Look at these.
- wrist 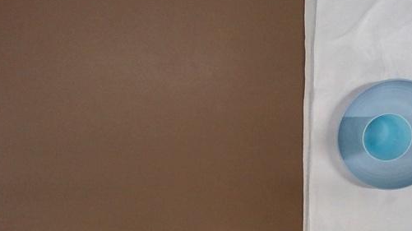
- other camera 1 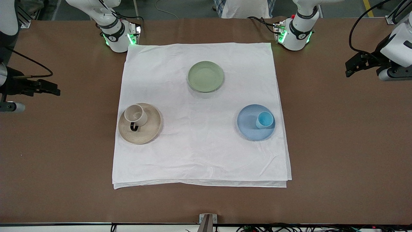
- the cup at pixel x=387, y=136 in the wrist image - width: 8.7 centimeters
